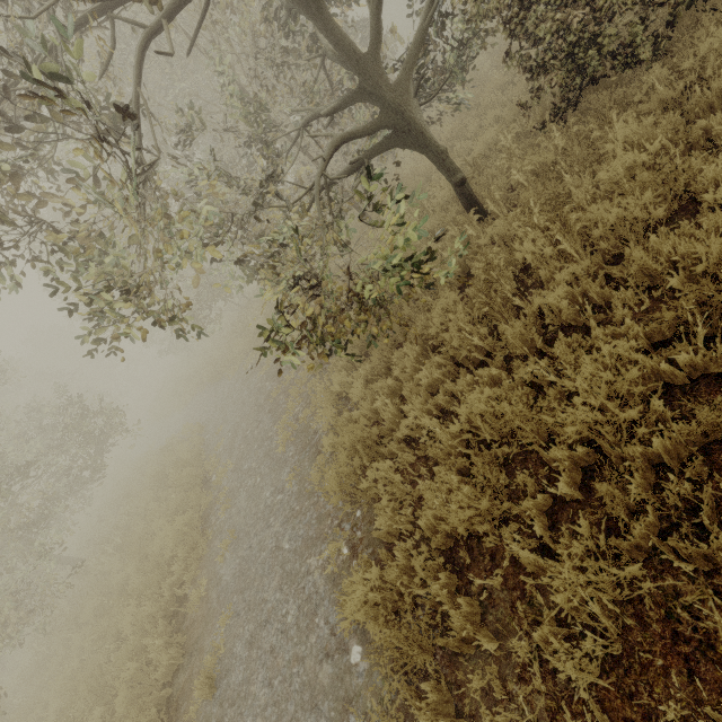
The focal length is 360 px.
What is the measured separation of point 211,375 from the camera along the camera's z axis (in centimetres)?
1628

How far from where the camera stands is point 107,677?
6.49 meters

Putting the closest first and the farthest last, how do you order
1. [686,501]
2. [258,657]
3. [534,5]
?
[686,501] → [258,657] → [534,5]

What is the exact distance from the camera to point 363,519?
4.54 m

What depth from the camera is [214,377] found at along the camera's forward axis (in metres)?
16.4

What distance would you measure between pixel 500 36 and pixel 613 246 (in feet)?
38.4

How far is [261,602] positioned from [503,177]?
7732mm

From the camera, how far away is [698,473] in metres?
2.34

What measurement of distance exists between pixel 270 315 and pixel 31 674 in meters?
12.4

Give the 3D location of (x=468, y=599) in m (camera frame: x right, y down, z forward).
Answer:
(0.87, 1.92, 2.91)

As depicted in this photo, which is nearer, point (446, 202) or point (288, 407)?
point (446, 202)

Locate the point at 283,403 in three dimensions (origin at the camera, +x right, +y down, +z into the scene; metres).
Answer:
(-1.89, 1.03, 8.82)

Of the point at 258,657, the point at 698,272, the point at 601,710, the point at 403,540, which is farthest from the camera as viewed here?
the point at 258,657

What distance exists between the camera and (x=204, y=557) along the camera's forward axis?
23.7ft

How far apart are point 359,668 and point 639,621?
8.19 feet

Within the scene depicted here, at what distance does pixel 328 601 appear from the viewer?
4195mm

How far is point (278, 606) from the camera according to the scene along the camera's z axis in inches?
189

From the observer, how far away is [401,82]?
5027 millimetres

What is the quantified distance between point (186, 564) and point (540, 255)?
28.1ft

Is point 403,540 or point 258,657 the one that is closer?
point 403,540

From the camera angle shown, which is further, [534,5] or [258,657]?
[534,5]
